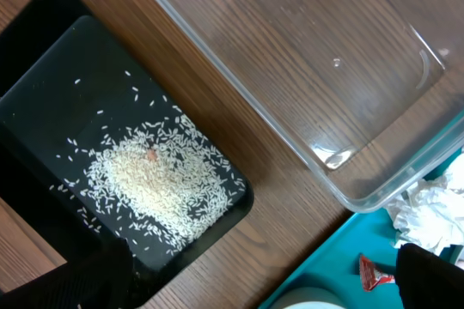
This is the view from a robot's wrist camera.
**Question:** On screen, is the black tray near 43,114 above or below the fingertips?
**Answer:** above

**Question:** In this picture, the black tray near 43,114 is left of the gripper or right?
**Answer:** left

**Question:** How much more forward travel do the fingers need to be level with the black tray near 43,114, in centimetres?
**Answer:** 21 cm

